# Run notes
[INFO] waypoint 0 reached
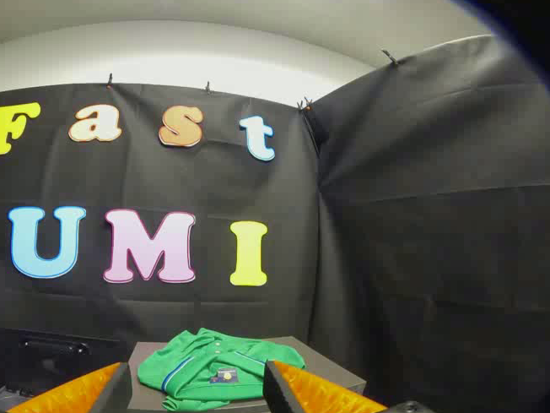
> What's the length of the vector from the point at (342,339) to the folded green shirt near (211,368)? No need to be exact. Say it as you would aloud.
eight hundred nine millimetres
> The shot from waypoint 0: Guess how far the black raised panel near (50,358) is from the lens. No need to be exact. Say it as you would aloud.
three hundred seventy-three millimetres
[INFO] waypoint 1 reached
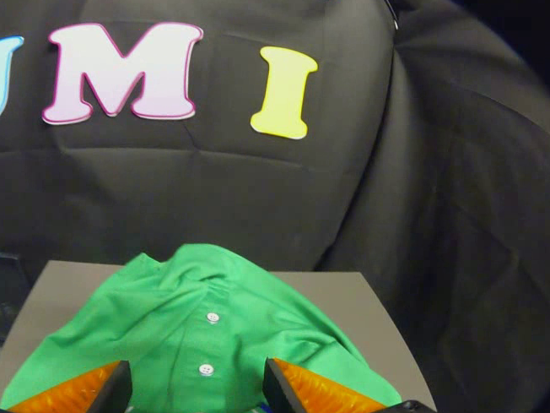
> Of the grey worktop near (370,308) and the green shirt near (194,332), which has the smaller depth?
the green shirt
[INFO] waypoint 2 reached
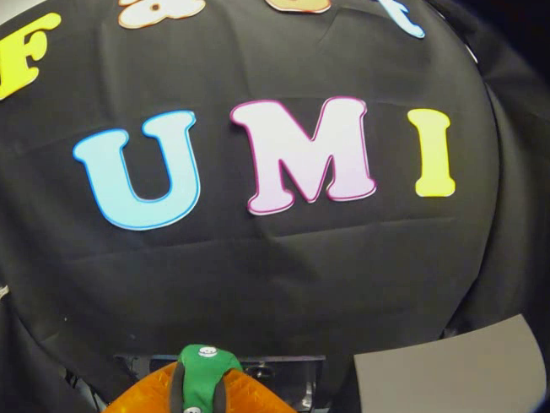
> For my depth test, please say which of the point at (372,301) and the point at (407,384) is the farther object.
the point at (372,301)
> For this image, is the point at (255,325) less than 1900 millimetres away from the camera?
yes
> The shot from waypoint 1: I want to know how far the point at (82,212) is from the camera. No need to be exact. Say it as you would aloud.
five hundred sixty-nine millimetres
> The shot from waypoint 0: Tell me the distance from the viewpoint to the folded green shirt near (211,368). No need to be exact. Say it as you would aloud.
three hundred nineteen millimetres
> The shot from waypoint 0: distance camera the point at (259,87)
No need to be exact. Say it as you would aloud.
one thousand four hundred four millimetres
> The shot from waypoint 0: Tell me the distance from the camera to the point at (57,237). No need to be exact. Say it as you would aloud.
seven hundred sixty-one millimetres
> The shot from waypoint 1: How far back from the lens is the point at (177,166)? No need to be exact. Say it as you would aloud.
six hundred forty-six millimetres
